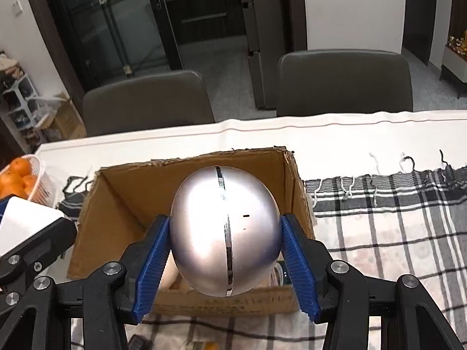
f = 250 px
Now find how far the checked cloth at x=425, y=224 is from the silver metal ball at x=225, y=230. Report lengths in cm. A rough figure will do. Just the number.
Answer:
38
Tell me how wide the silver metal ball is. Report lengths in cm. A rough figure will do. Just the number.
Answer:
5
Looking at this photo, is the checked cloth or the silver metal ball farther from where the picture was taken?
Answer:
checked cloth
